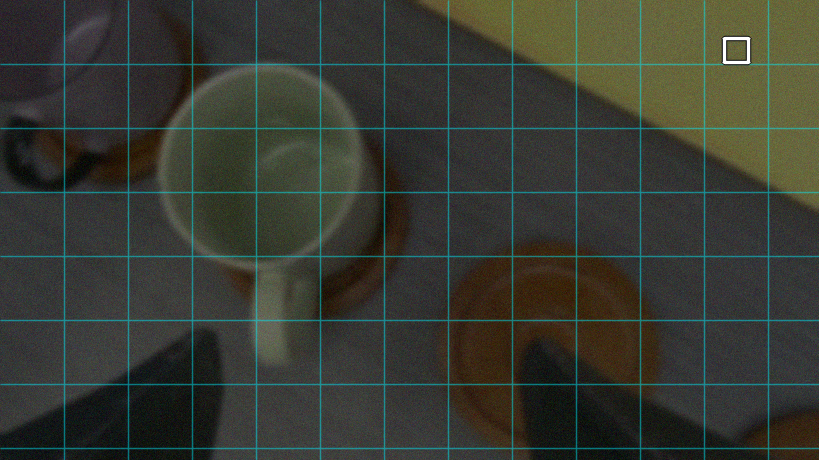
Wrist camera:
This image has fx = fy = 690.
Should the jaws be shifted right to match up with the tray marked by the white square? Yes.
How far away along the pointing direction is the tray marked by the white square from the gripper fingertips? Approximately 23.7 centimetres.
